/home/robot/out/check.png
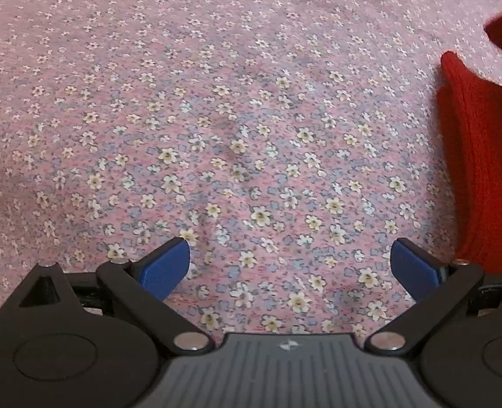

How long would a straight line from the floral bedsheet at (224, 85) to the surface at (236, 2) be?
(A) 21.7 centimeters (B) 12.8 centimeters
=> (B) 12.8 centimeters
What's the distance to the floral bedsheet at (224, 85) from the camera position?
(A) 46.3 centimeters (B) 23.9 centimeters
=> (B) 23.9 centimeters
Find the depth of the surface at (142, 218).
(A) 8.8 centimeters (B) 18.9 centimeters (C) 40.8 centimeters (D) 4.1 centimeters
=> (B) 18.9 centimeters
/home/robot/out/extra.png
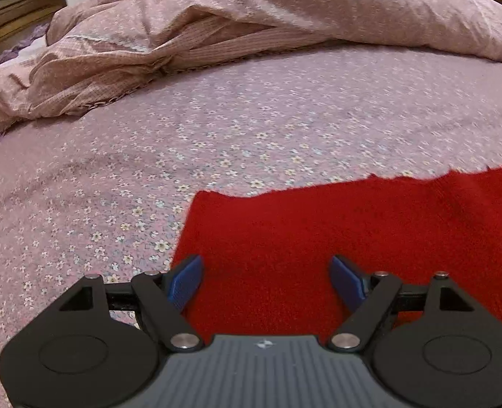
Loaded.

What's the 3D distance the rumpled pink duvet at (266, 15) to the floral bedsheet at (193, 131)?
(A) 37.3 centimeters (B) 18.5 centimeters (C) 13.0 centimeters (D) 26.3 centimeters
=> (D) 26.3 centimeters
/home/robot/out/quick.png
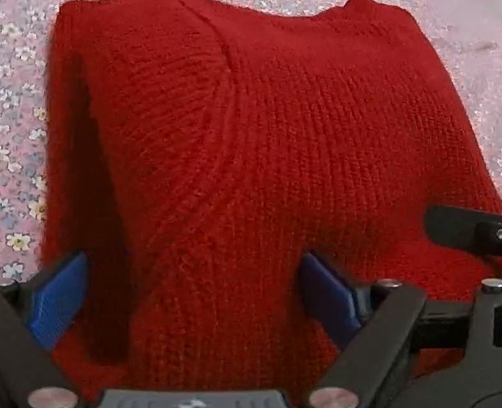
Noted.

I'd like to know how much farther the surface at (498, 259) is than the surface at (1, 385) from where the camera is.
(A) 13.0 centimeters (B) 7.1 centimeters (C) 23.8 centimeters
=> (A) 13.0 centimeters
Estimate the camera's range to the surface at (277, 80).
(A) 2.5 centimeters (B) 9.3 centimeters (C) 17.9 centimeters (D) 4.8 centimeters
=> (C) 17.9 centimeters
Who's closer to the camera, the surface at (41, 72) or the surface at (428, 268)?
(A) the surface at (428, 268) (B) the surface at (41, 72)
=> (A) the surface at (428, 268)
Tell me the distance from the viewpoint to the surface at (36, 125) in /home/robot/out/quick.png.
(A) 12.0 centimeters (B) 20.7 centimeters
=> (B) 20.7 centimeters
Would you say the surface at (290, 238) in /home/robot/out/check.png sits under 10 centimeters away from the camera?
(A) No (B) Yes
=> (A) No
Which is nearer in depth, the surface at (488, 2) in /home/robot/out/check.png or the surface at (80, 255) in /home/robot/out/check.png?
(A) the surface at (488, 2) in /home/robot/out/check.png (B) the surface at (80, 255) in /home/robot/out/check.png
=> (B) the surface at (80, 255) in /home/robot/out/check.png
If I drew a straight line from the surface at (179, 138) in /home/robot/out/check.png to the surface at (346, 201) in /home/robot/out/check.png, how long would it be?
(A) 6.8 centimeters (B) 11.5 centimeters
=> (B) 11.5 centimeters
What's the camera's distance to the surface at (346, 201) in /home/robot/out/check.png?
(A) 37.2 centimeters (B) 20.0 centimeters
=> (B) 20.0 centimeters
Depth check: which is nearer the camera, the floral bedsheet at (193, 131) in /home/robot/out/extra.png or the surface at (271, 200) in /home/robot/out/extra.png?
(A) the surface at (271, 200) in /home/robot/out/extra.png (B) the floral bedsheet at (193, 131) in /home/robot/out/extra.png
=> (A) the surface at (271, 200) in /home/robot/out/extra.png
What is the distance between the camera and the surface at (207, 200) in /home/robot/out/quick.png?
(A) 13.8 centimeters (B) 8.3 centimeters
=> (A) 13.8 centimeters
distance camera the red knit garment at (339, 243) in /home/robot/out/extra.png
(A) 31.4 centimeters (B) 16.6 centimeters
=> (B) 16.6 centimeters
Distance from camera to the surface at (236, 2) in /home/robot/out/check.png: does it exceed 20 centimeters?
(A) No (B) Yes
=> (B) Yes
